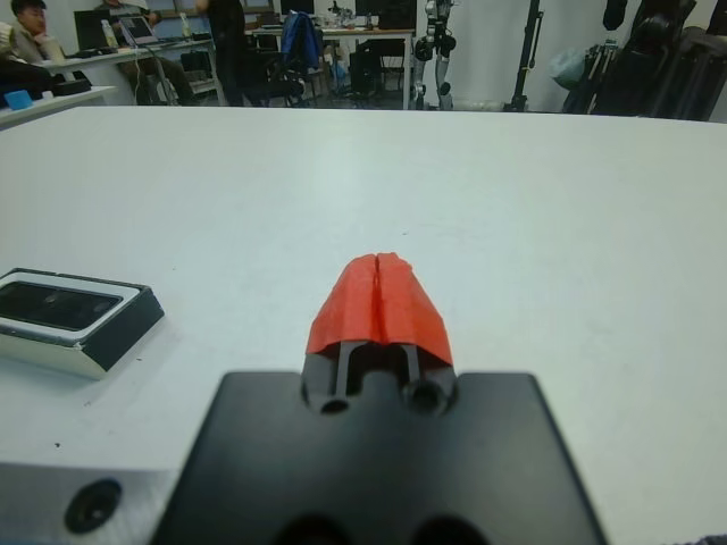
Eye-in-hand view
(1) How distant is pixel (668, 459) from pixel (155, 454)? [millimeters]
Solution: Estimated: 198 mm.
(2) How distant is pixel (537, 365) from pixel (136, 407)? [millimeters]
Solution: Estimated: 185 mm.
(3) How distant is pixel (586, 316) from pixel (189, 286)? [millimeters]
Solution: Estimated: 243 mm.
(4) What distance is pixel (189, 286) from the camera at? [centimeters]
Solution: I'd say 22.0 cm.
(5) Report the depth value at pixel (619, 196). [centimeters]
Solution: Estimated at 32.7 cm.
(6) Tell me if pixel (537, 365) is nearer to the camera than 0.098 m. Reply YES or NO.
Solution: NO.
